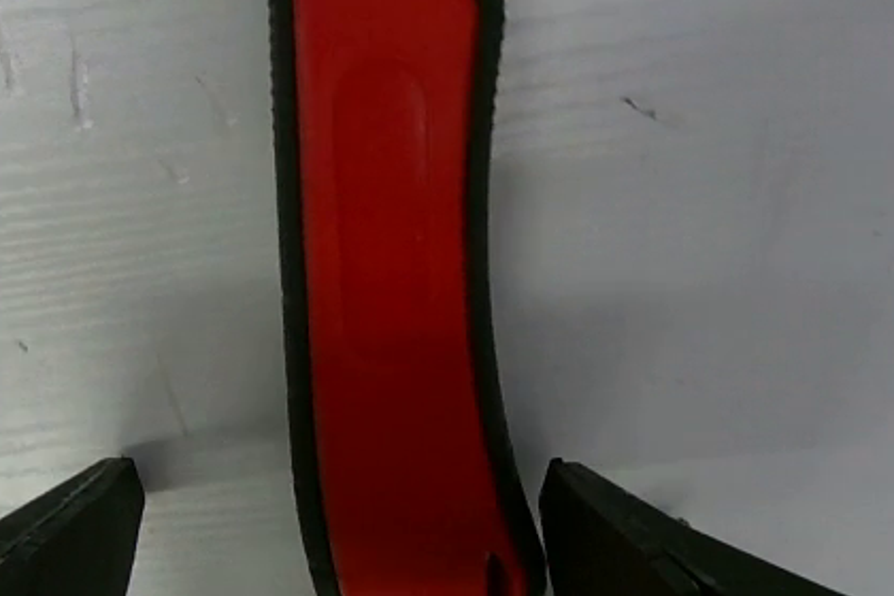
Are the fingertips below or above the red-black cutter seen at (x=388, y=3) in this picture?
Below.
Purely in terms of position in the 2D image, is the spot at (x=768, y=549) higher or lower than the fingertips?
Lower.
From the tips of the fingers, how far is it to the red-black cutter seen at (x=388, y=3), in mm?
Around 78 mm.
